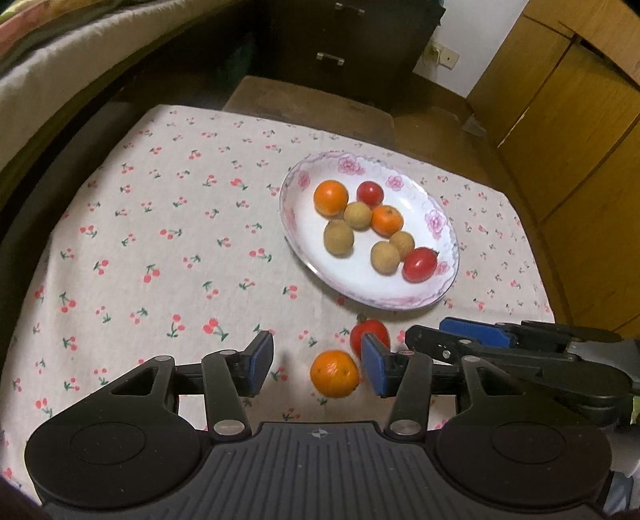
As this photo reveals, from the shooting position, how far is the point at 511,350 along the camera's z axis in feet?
0.431

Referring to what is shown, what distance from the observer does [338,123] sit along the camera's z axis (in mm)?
424

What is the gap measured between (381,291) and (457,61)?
1432mm

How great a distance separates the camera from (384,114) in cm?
49.2

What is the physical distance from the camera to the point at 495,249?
361 mm

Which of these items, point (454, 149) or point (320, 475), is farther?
point (454, 149)

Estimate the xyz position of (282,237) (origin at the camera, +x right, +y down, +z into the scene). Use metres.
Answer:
(-0.034, -0.030, 0.271)

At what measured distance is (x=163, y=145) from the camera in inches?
11.35

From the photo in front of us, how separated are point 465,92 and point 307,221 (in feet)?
4.820

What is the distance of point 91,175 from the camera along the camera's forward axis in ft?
0.774

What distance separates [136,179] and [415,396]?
303 mm

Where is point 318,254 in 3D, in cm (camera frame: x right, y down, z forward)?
(-0.1, -1.4, 26.2)

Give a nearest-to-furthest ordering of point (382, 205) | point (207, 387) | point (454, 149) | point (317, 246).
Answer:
point (207, 387)
point (317, 246)
point (382, 205)
point (454, 149)

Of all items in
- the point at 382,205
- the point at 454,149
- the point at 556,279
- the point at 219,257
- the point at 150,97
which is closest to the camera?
the point at 219,257

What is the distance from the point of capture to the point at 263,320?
0.743 feet

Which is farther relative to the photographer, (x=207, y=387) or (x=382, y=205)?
(x=382, y=205)

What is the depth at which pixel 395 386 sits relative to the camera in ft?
0.340

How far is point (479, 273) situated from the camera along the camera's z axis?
1.077 feet

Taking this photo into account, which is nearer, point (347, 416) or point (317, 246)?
point (347, 416)

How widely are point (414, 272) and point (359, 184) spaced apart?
0.110m

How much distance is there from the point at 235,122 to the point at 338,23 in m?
0.719

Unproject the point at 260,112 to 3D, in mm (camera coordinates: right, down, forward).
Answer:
(-86, -230, 387)

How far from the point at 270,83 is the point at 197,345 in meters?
0.453
